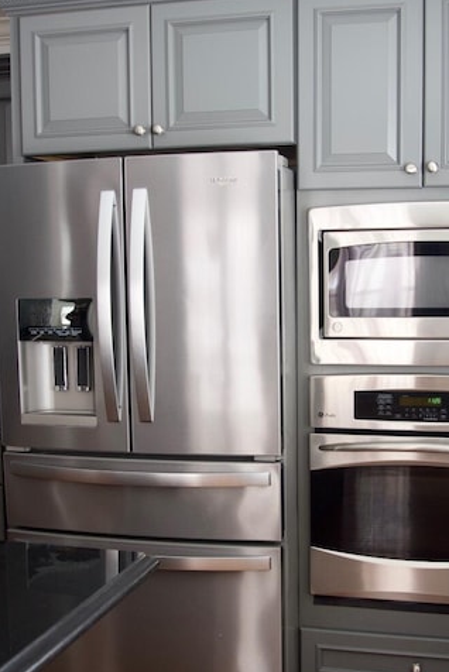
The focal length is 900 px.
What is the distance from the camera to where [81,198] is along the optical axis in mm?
2782

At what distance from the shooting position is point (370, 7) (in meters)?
2.74

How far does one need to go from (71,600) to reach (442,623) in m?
1.84

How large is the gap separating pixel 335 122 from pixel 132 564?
1.76 m

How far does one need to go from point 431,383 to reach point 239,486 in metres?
0.66

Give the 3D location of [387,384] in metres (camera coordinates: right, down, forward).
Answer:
(0.50, 0.15, 2.74)

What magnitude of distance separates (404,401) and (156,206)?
955 millimetres

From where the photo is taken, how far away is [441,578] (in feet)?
8.96

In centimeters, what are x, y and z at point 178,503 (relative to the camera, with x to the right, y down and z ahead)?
(-14, 52, 276)

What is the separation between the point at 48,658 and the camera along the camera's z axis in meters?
1.10

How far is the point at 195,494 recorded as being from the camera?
2740 millimetres

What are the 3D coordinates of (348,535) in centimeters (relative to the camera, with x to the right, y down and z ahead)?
(39, 63, 281)

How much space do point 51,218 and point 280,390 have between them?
0.88 meters

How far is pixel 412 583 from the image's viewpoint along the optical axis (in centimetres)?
276

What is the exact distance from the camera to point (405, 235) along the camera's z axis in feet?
8.91

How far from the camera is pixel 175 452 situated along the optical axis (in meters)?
2.75

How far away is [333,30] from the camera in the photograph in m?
2.76

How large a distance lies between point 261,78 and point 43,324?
1016mm
